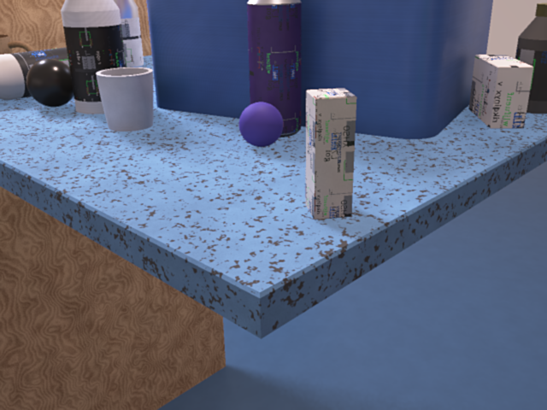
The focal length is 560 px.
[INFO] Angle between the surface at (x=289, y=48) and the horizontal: 90°
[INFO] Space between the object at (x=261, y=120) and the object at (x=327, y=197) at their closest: 13.4 centimetres
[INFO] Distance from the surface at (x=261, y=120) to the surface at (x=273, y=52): 7.2 centimetres
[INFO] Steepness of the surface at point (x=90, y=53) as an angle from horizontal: 90°
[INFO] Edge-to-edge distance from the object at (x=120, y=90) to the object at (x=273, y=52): 11.0 centimetres
